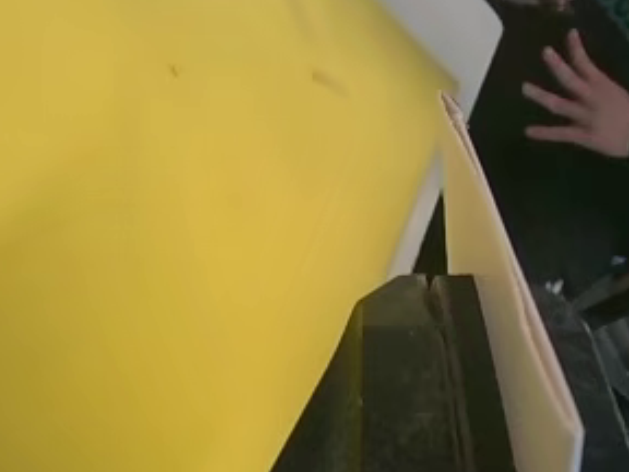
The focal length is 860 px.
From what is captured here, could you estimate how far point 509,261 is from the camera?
0.236ft

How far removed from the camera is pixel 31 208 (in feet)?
0.716

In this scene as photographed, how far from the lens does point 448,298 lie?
0.079 metres

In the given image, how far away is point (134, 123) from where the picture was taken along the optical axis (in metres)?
0.260

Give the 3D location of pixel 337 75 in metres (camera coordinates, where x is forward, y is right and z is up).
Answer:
(0.364, 0.010, 0.067)

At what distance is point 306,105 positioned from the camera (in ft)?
1.101

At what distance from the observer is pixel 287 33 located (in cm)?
35.6

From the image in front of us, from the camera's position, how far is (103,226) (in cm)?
23.1

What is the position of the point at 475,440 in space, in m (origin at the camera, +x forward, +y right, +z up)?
(0.063, 0.012, -0.015)

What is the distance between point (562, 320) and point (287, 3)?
0.317m

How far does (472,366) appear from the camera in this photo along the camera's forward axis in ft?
0.229

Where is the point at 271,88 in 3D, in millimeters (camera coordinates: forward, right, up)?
(325, -15, 55)

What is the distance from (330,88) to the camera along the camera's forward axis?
0.356 meters
